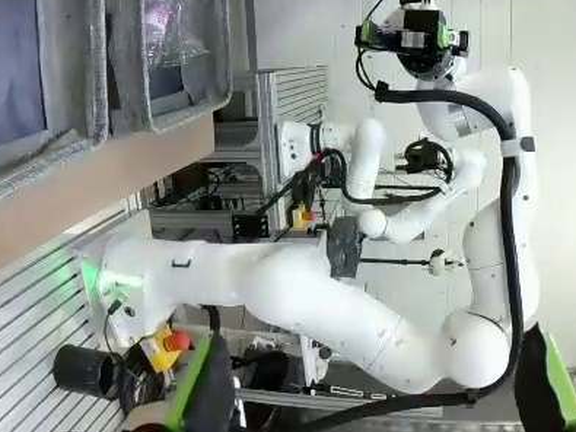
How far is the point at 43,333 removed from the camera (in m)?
0.785

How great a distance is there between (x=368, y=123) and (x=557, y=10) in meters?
2.053

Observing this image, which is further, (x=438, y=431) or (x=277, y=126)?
(x=438, y=431)

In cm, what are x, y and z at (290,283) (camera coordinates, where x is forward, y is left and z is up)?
(81.5, -0.4, -10.5)

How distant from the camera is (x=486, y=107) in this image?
75.6cm

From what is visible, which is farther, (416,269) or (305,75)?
(416,269)

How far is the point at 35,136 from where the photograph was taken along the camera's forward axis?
563mm

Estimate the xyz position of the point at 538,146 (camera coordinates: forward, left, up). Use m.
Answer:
(3.241, -1.664, 0.463)

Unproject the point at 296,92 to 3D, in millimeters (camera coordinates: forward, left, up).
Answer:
(2319, -34, 547)

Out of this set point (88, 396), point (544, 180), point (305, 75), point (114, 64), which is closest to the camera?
point (114, 64)

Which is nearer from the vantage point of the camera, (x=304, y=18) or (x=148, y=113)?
(x=148, y=113)

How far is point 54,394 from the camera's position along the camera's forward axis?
802 millimetres

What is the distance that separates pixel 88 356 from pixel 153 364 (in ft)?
0.732

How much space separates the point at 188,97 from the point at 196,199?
1.594 meters

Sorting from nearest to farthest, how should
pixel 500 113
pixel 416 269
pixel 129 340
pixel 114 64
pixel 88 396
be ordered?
pixel 114 64 → pixel 500 113 → pixel 88 396 → pixel 129 340 → pixel 416 269

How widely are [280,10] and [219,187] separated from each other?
1.577 metres

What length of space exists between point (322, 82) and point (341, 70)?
29.37 inches

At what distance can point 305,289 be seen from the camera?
2.677 feet

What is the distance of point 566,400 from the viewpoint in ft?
0.320

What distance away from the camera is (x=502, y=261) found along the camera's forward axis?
30.43 inches

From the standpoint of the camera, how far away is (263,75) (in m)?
1.998

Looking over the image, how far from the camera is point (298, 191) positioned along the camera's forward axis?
6.865 ft

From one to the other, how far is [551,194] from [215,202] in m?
2.275
